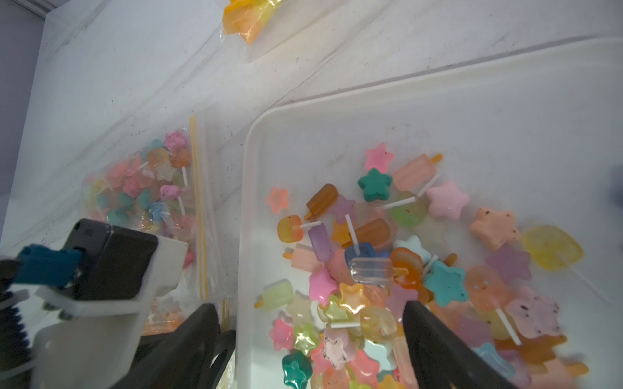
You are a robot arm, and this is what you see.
Measured from the fingertips, the white tray near (520, 118) is 17.1 cm away.
